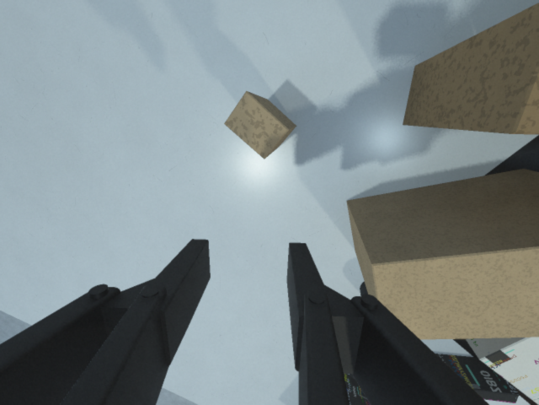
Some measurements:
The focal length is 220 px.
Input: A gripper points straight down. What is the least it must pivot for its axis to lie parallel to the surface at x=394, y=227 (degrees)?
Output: 0
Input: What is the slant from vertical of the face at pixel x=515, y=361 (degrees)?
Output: 90
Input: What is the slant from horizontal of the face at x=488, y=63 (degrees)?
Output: 90
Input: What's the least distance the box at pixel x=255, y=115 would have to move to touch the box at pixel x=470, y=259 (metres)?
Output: 0.088
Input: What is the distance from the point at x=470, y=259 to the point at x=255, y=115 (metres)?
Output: 0.148
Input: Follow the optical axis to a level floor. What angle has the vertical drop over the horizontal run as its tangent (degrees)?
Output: 67
